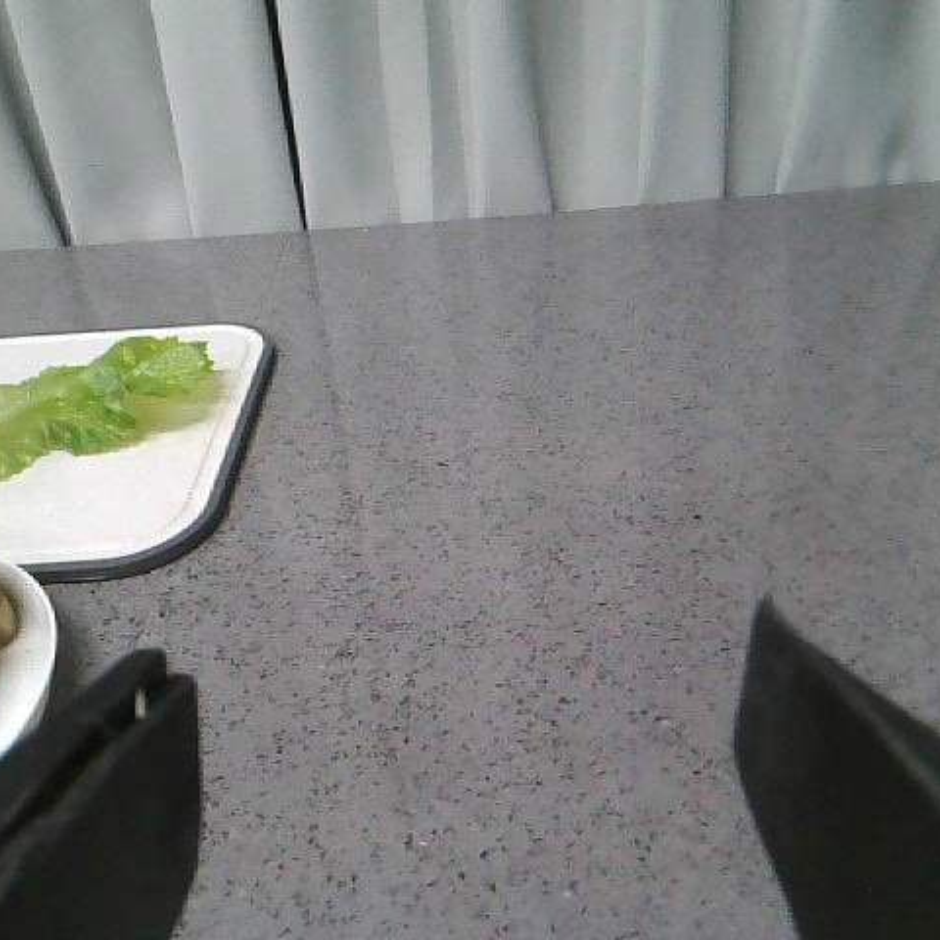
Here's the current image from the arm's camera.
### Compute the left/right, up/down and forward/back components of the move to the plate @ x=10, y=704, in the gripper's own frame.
left: 0.160 m; down: 0.138 m; forward: 0.196 m

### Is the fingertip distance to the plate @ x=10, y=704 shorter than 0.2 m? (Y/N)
N

